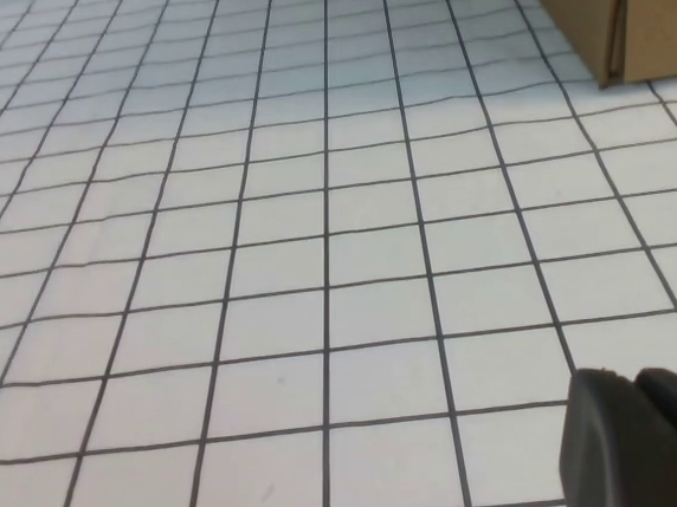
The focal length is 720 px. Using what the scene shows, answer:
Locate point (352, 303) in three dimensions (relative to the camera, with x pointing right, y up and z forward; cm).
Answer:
(0.6, -2.2, 31.2)

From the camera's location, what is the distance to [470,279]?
12.28 inches

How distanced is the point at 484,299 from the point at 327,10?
1.120ft

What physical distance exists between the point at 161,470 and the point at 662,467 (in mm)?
211

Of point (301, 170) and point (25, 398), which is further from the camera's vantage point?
point (301, 170)

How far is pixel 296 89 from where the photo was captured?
1.549 ft

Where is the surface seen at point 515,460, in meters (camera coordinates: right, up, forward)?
(0.060, -0.070, 0.242)

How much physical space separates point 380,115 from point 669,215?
17.6 centimetres

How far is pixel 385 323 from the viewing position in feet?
0.984

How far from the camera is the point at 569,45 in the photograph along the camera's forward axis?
458 mm

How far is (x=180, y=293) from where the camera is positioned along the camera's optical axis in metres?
0.335

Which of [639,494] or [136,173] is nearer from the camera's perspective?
[639,494]

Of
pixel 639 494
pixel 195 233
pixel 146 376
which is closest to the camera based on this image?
pixel 639 494

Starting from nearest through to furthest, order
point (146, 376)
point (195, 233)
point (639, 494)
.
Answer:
1. point (639, 494)
2. point (146, 376)
3. point (195, 233)

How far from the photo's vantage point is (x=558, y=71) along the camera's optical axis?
436mm

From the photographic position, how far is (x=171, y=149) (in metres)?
0.437

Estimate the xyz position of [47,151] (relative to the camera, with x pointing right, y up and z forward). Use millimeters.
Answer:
(-181, 63, 458)

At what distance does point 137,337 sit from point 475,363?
14.6 centimetres

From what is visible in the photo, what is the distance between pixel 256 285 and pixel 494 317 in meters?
0.109

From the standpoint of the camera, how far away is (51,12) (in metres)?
0.654

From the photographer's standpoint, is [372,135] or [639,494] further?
[372,135]

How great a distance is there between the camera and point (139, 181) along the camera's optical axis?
41.6 centimetres
